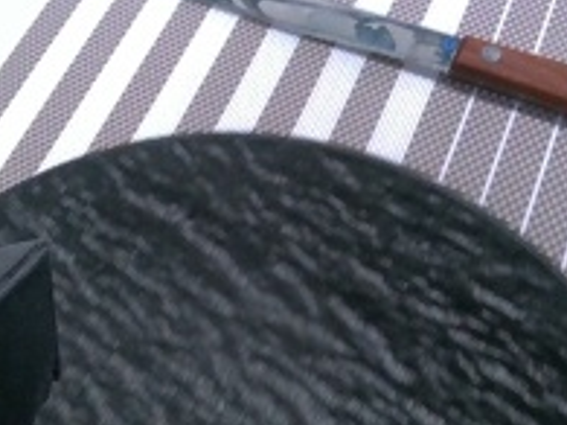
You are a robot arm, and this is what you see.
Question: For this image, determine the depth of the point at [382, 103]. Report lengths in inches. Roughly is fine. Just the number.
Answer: 8

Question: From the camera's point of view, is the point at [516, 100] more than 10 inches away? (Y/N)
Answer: N

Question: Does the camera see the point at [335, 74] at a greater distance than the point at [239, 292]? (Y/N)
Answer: Y

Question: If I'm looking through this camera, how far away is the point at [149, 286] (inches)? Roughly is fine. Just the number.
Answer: 6

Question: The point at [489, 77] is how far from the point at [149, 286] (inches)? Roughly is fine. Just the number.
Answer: 4

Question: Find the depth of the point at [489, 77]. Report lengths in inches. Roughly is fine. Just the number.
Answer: 7

